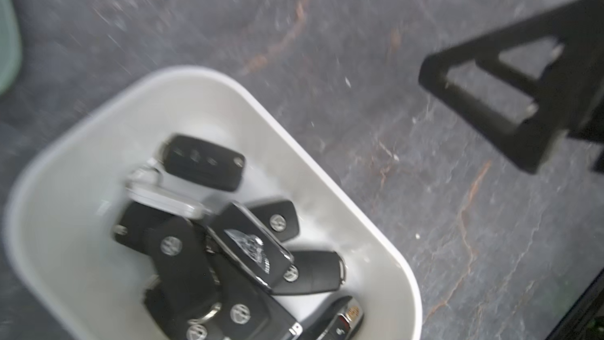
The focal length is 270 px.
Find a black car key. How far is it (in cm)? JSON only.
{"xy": [197, 160], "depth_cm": 22.1}
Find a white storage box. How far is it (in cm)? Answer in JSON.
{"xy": [208, 98], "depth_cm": 20.8}
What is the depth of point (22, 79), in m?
0.222
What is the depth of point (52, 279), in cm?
15.1
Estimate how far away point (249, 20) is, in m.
0.275
